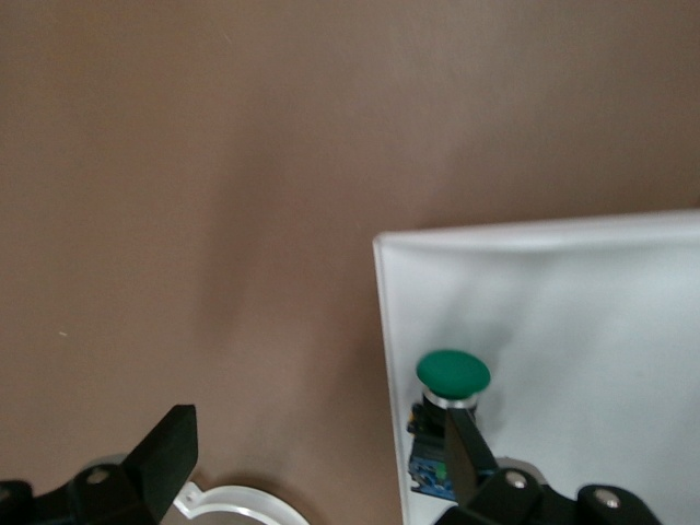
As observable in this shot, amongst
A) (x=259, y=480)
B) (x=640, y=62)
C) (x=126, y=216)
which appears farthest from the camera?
(x=259, y=480)

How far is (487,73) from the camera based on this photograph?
26.6 cm

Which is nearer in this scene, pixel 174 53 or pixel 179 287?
pixel 174 53

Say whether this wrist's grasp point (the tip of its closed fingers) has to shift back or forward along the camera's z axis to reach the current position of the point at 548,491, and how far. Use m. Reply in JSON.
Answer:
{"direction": "back", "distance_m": 0.058}

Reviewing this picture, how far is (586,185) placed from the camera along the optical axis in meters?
0.27

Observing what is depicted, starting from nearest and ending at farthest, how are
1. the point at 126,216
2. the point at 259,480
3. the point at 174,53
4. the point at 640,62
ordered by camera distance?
the point at 640,62
the point at 174,53
the point at 126,216
the point at 259,480

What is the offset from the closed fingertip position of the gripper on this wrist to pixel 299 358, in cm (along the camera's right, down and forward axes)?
(-3.4, 1.8, 18.7)

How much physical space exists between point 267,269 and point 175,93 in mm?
152

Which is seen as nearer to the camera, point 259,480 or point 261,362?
point 261,362

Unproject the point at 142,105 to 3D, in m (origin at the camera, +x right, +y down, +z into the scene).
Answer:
(-0.166, -0.125, 0.332)

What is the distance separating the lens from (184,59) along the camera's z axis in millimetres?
314

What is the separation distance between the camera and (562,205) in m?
0.27

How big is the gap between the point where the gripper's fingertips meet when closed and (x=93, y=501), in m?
0.08

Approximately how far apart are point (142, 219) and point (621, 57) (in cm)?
36.4

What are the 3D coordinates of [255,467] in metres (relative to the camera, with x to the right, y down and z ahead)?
(-0.091, 0.189, 0.391)

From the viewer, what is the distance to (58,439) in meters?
0.45

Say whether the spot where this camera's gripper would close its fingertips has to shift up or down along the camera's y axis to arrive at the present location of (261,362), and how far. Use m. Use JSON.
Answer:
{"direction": "down", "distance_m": 0.024}

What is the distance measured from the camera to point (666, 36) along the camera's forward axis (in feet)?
0.78

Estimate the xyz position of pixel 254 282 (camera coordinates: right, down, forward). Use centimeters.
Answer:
(-8.0, 1.5, 34.5)

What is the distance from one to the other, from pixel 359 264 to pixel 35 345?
1.167ft

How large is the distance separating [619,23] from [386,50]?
137mm

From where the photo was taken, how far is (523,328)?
0.912 ft

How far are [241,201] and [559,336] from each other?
24.8 centimetres

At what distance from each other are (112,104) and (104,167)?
0.173ft

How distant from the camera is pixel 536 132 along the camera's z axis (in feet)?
0.88

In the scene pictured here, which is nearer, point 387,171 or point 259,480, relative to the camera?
point 387,171

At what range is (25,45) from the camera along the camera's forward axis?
1.133 ft
